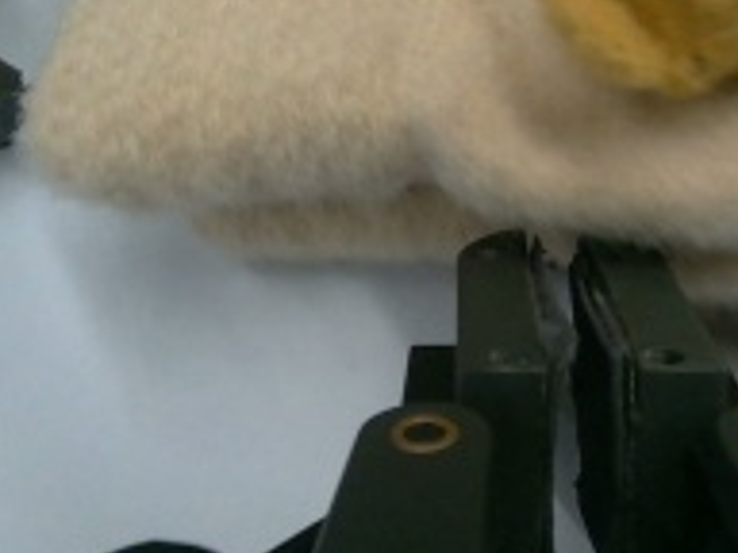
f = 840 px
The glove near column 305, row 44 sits 110 millimetres from the camera.
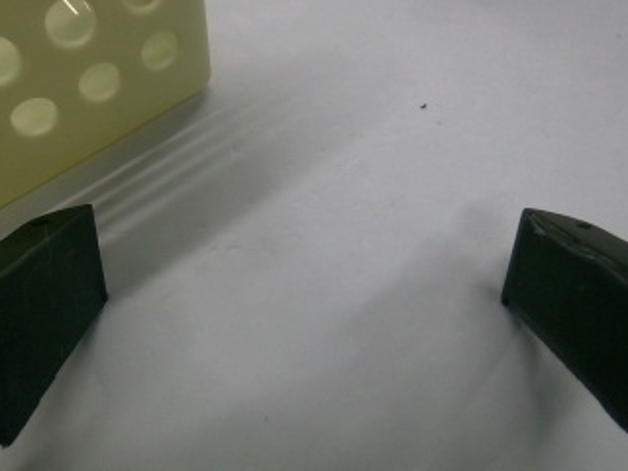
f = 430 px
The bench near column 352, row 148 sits 114 millimetres from the camera.
